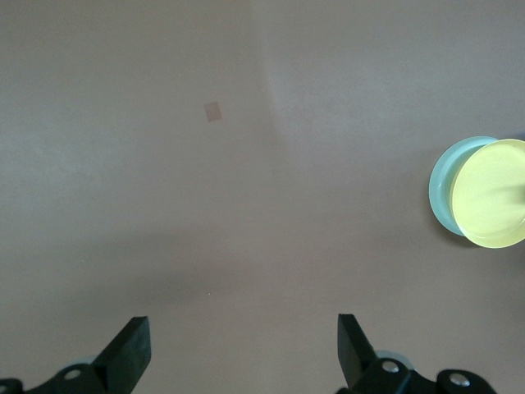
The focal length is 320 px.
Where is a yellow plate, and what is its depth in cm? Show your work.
Location: (487, 194)
Endpoints: (487, 144), (487, 247)
Apparent span = 247 − 144 = 103 px
Real span ≈ 17.5 cm
Depth = focal length × real span / apparent span = 320 × 17.5 / 103 = 54.4 cm
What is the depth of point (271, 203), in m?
0.555
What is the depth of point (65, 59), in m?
0.514
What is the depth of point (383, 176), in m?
0.558
